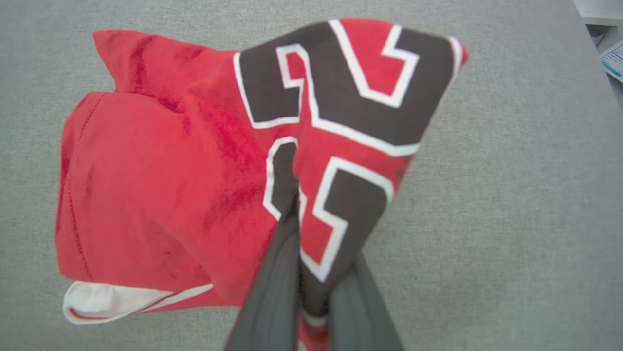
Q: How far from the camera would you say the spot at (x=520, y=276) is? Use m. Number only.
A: 0.160
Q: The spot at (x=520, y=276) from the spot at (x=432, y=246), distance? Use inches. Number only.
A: 2.6
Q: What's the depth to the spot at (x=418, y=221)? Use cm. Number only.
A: 16.6
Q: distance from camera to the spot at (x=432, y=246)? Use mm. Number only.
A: 163
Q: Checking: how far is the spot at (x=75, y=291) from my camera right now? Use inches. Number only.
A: 6.1
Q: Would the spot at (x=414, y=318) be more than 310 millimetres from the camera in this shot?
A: no
